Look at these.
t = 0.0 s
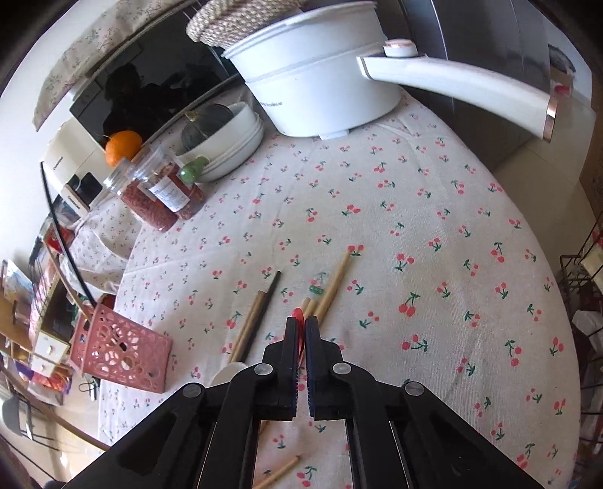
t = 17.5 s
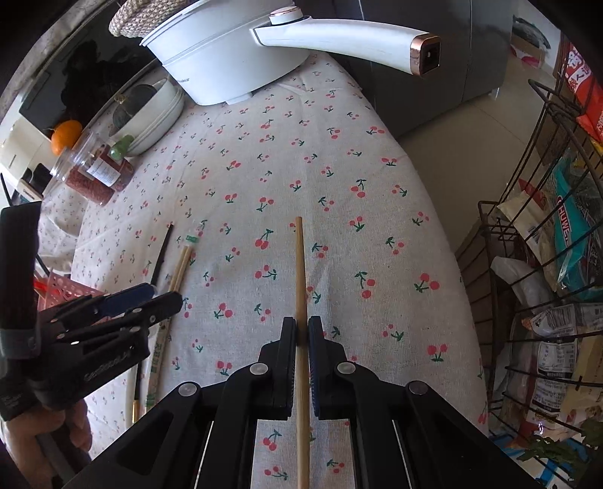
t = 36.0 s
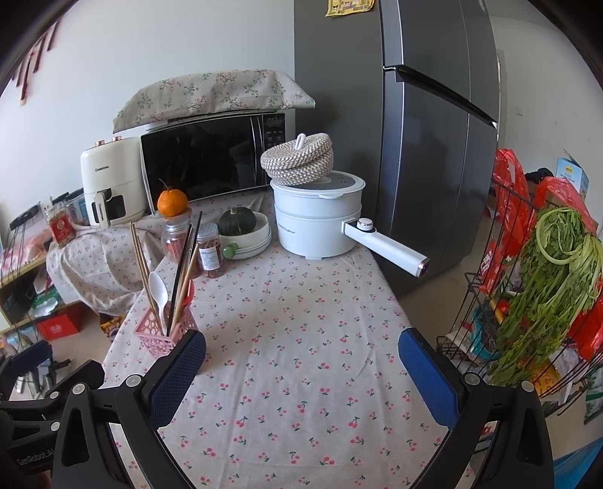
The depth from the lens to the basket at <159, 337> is 25.6 cm.
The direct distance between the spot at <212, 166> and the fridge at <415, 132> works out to 58.5 cm.
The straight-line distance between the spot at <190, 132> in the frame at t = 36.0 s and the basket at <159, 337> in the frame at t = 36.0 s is 55.4 cm.
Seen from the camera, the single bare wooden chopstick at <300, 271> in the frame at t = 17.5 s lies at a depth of 14.5 cm.
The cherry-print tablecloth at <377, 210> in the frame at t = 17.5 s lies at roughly 16.2 cm from the camera.
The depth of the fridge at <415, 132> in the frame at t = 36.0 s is 49.2 cm.
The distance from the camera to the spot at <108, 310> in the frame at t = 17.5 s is 14.2 cm.
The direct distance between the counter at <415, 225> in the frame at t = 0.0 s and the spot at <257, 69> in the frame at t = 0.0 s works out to 25.5 cm.
